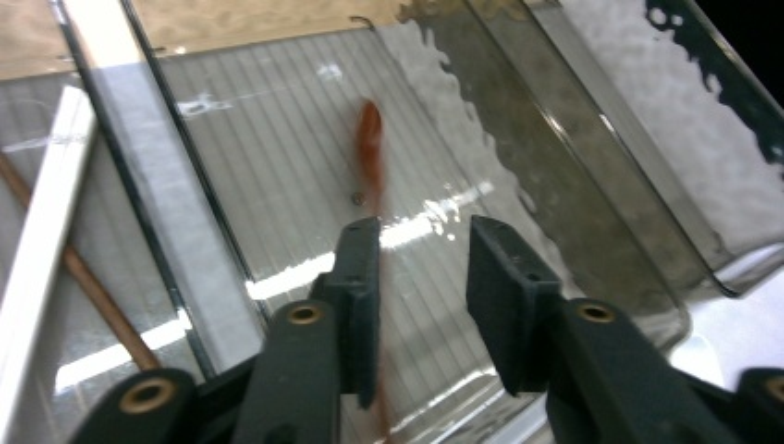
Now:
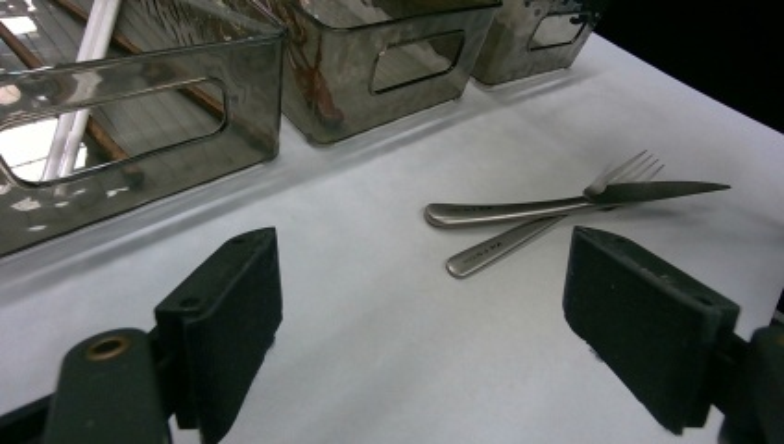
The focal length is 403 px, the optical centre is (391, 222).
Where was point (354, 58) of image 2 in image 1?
out of view
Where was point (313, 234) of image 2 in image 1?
out of view
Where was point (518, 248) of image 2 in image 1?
out of view
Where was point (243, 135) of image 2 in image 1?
out of view
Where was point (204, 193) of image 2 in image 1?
out of view
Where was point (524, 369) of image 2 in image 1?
out of view
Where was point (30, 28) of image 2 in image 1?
out of view
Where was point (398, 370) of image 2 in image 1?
out of view
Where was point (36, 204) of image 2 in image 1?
out of view
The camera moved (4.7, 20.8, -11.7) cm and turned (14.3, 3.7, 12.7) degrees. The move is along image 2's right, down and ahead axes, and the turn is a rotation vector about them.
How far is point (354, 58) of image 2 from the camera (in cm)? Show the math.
Match in image 1: out of view, so can't triangulate
Depth ≈ 21.6 cm
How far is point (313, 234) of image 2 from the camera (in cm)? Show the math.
Match in image 1: out of view, so can't triangulate
Depth ≈ 20.9 cm
